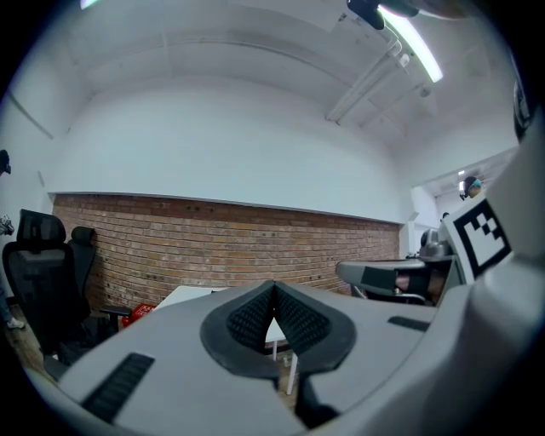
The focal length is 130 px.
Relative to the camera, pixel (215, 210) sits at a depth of 100 cm.
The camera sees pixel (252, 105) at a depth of 112 cm.
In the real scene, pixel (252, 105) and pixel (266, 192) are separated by 104 cm, point to point.
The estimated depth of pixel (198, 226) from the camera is 95 cm.
